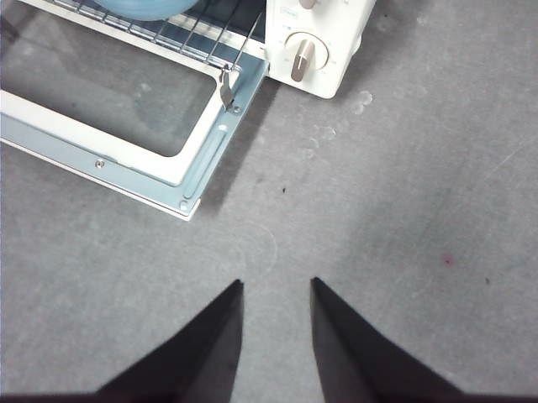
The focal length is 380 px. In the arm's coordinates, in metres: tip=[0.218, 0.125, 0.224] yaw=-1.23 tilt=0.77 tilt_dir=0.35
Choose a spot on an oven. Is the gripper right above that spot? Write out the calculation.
Oven: pixel (135, 105)
Spot straight below the gripper: (276, 333)
Error right in the image: about -0.139 m
Error up in the image: about 0.206 m
Image right, in the arm's axes = (cos(yaw), sin(yaw)) = (cos(-1.23), sin(-1.23)) = (0.334, -0.942)
Image up, in the arm's axes = (-sin(yaw), cos(yaw)) = (0.942, 0.334)
Move = error right * image right + error up * image up = -0.139 * (0.334, -0.942) + 0.206 * (0.942, 0.334) = (0.148, 0.200) m
Goal = tip + move = (0.218, 0.125) + (0.148, 0.200) = (0.366, 0.325) m
Length of the move = sqrt(0.148^2 + 0.200^2) = 0.249 m
Lined up (within 0.02 m)? 0.249 >= 0.02, so no
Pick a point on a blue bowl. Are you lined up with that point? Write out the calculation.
Blue bowl: pixel (143, 13)
Spot straight below the gripper: (276, 333)
Error right in the image: about -0.105 m
Error up in the image: about 0.225 m
Image right, in the arm's axes = (cos(yaw), sin(yaw)) = (cos(-1.23), sin(-1.23)) = (0.334, -0.942)
Image up, in the arm's axes = (-sin(yaw), cos(yaw)) = (0.942, 0.334)
Move = error right * image right + error up * image up = -0.105 * (0.334, -0.942) + 0.225 * (0.942, 0.334) = (0.177, 0.174) m
Goal = tip + move = (0.218, 0.125) + (0.177, 0.174) = (0.395, 0.299) m
Length of the move = sqrt(0.177^2 + 0.174^2) = 0.248 m
Lined up (within 0.02 m)? 0.248 >= 0.02, so no
